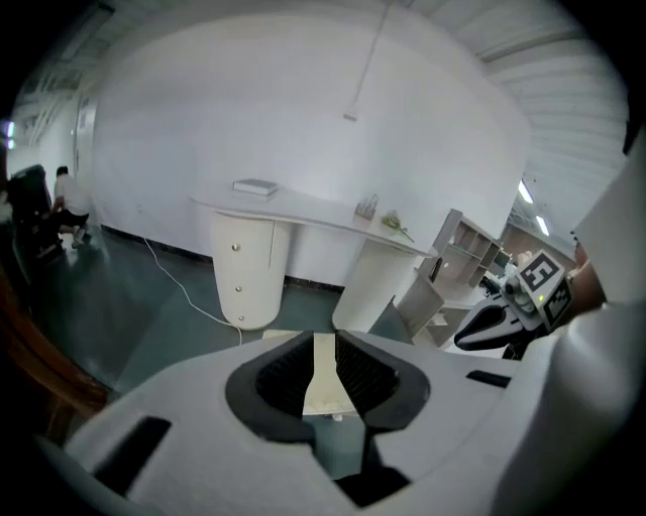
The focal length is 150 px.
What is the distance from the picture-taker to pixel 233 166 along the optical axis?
2.701ft

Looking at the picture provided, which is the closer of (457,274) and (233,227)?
(233,227)

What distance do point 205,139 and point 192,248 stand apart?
0.866 metres

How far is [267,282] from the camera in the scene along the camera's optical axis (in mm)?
679

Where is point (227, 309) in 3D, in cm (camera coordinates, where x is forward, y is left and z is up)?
(72.2, 51.8, -28.1)

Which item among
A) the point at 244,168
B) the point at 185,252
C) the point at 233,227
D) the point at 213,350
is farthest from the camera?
the point at 185,252

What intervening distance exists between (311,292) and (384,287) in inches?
26.35

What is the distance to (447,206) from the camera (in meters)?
0.986

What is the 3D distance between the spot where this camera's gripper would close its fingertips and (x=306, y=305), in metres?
1.054

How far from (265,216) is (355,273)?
0.557 meters

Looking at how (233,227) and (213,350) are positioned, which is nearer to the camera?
(233,227)

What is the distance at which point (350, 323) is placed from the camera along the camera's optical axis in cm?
90.2

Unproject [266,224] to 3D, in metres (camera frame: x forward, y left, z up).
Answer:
(0.510, 0.198, 0.120)

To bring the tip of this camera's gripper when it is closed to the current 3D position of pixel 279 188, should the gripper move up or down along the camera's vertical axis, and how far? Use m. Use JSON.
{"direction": "up", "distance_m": 0.472}

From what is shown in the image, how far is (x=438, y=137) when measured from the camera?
2.435 feet

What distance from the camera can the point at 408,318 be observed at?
47.53 inches

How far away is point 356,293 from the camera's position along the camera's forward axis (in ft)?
2.694

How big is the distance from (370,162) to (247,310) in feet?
3.694

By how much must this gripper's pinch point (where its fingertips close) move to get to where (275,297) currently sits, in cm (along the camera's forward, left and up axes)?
(69.4, 27.4, -16.6)

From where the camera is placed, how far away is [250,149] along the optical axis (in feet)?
2.567

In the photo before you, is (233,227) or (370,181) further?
(370,181)

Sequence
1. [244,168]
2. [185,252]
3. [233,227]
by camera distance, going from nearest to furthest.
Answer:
[233,227], [244,168], [185,252]

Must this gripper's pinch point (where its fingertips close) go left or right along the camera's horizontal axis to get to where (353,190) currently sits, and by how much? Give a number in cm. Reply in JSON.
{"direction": "right", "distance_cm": 19.1}

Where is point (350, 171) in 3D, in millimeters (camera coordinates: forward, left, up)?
(881, -173, 549)

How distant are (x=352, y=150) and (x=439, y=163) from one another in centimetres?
65.6

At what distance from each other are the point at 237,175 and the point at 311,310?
1073 mm

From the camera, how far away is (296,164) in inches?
33.48
